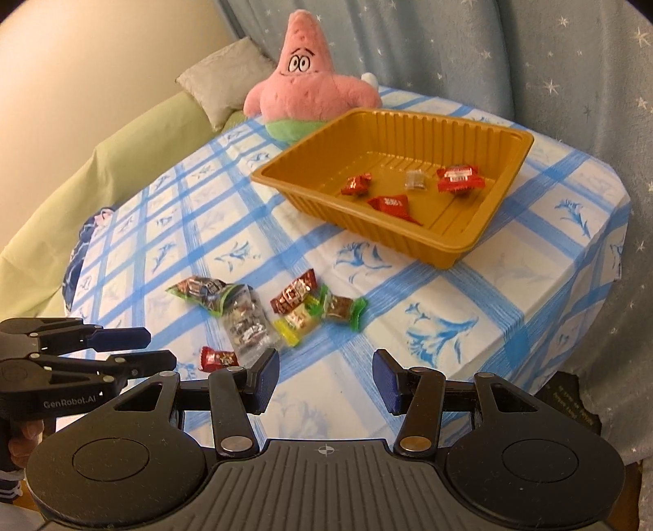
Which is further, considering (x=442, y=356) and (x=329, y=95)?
(x=329, y=95)

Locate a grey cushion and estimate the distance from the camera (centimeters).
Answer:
[222, 79], 113.8 centimeters

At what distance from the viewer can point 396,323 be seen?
0.801ft

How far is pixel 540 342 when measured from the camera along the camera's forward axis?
0.237 metres

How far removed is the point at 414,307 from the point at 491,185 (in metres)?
0.194

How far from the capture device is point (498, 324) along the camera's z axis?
0.211 metres

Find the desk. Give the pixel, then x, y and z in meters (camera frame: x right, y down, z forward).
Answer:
(469, 262), at (0.131, -0.019, 0.257)

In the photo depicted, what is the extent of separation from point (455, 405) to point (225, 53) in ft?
5.454

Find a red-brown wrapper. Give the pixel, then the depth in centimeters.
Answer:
(295, 295), 28.3 centimeters

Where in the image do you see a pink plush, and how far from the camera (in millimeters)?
(308, 88), 404 millimeters

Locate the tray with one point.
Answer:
(367, 228)

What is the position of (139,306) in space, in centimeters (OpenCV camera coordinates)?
(-26.8, 3.5, 38.0)

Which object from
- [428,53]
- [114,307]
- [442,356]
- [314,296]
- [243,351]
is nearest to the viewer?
[442,356]

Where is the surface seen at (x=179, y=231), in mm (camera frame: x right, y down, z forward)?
(-248, -86, 470)

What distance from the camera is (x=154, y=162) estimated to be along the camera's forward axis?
4.186ft

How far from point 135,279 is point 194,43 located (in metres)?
1.509

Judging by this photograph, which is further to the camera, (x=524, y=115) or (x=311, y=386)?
(x=524, y=115)

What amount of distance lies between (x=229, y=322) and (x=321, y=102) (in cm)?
35.5

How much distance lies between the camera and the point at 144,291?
397 mm

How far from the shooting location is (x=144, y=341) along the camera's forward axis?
0.756 feet

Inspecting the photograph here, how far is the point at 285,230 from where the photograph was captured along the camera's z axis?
1.216ft

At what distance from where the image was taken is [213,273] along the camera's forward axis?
369 mm
